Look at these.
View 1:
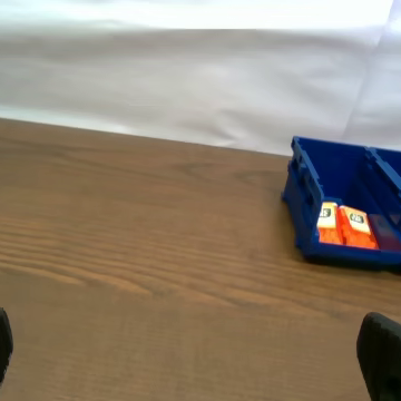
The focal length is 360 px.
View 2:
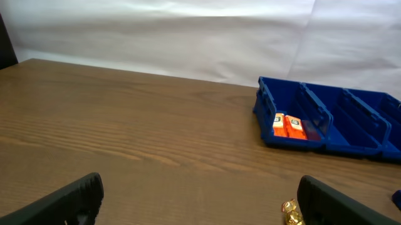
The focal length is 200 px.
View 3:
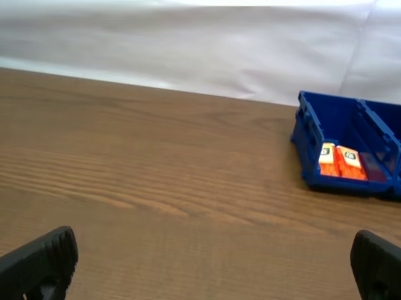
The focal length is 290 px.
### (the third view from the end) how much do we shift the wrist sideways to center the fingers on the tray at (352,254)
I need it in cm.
right: 16.4 cm

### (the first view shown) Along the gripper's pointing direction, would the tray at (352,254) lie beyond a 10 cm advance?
yes

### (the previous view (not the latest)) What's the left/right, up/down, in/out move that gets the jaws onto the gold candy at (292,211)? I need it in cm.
right: 11.9 cm / down: 15.8 cm / forward: 11.5 cm

